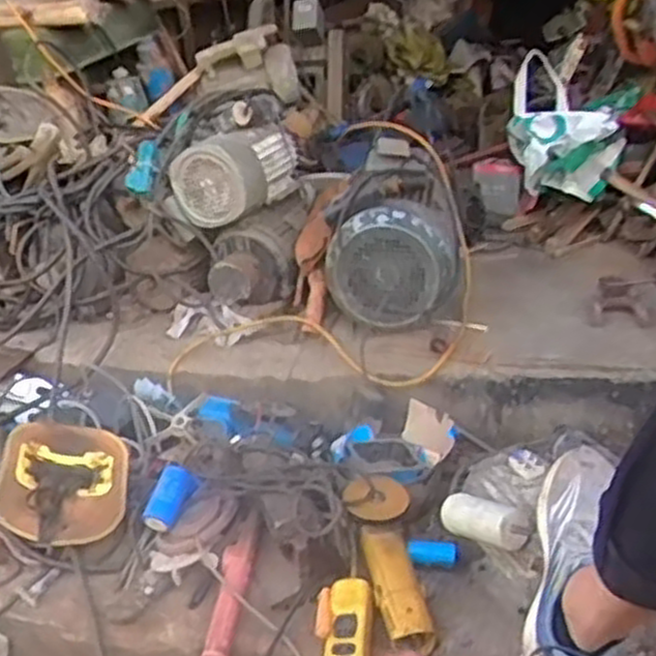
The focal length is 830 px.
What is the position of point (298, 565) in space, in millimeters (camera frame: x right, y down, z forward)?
(-45, 360, 1256)

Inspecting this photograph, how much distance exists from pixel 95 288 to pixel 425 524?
0.947m

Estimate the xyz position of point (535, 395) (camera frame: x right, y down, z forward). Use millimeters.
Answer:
(368, 120, 1482)

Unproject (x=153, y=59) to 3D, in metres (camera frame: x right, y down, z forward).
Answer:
(-0.536, -0.826, 2.516)

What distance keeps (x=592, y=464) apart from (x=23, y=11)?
6.606 feet

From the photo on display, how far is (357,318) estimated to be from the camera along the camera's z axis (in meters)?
1.693

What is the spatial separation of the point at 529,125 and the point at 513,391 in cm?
81.6

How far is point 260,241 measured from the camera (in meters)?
1.775

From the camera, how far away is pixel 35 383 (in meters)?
1.725

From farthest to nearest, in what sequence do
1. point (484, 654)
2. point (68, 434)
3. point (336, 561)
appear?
point (68, 434), point (336, 561), point (484, 654)

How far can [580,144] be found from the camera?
1976 mm

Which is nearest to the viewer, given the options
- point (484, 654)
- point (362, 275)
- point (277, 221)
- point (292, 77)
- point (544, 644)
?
point (544, 644)

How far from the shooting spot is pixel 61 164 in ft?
6.379

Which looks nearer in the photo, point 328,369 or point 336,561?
point 336,561

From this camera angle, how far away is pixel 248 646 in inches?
47.07

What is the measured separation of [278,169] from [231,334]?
0.387 metres

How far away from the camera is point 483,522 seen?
110.1 cm

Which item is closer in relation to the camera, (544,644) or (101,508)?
(544,644)

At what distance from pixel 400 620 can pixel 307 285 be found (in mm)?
817

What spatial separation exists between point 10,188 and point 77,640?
3.801 feet

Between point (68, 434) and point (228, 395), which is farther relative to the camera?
point (228, 395)

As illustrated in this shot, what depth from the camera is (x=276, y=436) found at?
150.1 cm

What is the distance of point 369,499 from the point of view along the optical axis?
4.267 feet
